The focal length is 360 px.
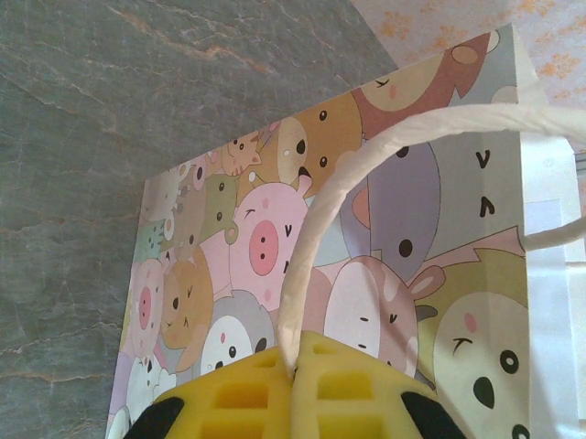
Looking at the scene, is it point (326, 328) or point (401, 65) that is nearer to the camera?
point (326, 328)

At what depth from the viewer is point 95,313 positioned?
0.261 m

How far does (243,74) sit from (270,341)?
1.044 feet

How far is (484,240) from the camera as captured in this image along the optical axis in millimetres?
105

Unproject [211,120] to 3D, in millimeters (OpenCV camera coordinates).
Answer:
(-76, -98, 352)

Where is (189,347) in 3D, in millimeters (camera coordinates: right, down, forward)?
(-56, 71, 201)

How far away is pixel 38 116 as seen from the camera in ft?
0.814

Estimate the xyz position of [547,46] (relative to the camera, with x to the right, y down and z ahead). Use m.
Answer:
(0.414, -0.279, 0.572)

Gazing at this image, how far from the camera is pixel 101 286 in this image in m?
0.266

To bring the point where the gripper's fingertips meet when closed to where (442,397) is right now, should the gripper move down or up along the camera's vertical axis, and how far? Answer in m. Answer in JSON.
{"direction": "down", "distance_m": 0.017}

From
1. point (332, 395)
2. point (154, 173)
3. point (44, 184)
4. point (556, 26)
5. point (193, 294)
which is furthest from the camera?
point (556, 26)

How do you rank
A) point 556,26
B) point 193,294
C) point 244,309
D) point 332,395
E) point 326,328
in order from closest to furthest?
point 332,395 → point 326,328 → point 244,309 → point 193,294 → point 556,26

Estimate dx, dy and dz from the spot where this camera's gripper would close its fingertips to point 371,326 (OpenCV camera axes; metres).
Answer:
(0.028, 0.003, 0.032)

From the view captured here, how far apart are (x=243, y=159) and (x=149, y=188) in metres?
0.128

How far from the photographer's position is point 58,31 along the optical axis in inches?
10.33

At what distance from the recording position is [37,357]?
0.233 meters

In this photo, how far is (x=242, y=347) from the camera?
16.6 centimetres

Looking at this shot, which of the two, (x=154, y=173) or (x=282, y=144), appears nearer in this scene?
(x=282, y=144)

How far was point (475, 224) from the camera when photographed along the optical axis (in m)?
0.108

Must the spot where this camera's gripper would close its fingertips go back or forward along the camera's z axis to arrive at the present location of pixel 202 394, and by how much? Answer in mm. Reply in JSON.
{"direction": "back", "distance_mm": 29}

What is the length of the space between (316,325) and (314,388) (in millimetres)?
75

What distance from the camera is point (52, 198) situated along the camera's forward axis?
0.817 ft

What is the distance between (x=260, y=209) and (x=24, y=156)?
0.180m

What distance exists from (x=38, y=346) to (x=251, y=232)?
17.4 cm

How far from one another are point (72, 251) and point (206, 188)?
11.8 centimetres

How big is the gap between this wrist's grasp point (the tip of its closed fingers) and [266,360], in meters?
0.016

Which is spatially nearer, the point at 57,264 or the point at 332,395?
the point at 332,395
